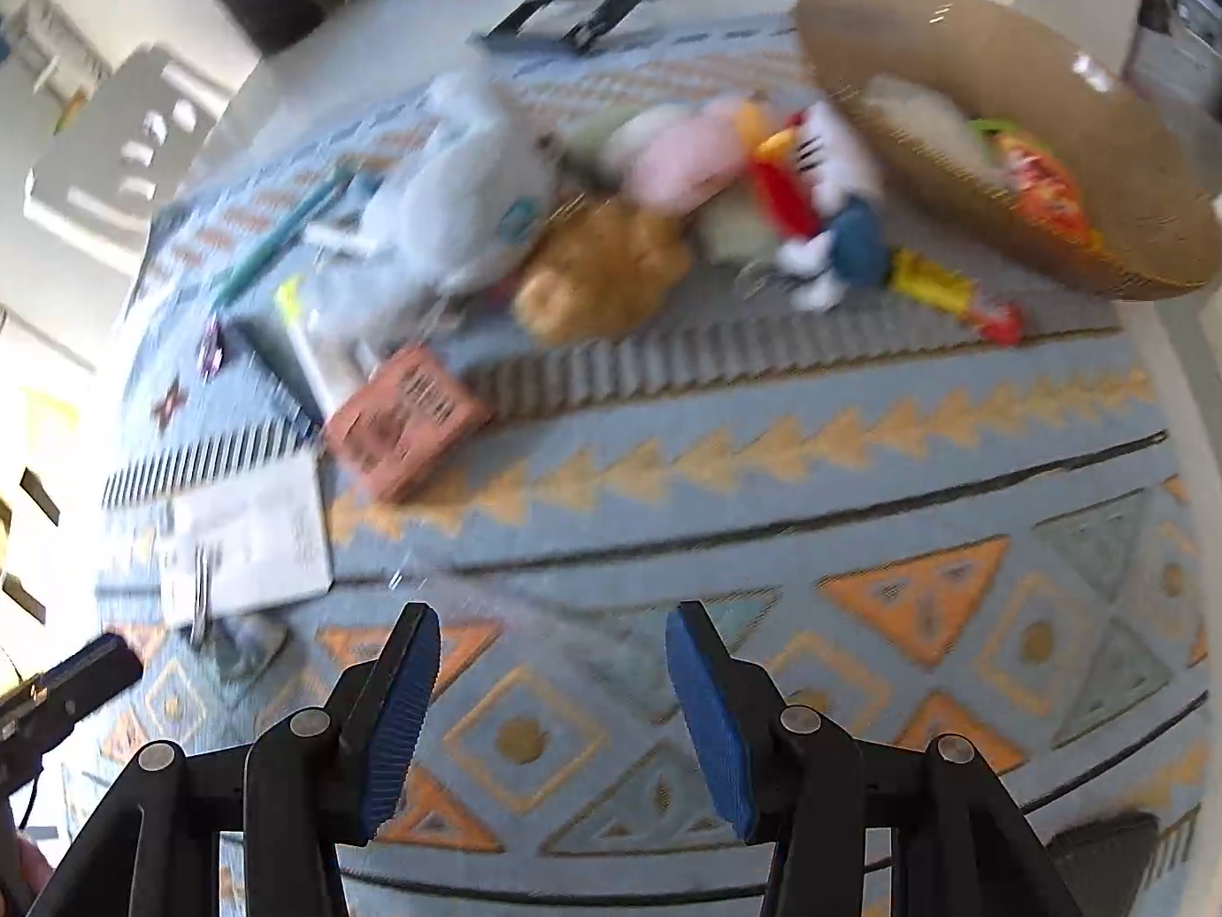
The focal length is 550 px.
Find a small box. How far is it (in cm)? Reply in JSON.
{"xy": [411, 412], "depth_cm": 21.1}
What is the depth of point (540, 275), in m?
0.187
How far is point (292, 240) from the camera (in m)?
0.320
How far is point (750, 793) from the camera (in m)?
0.064
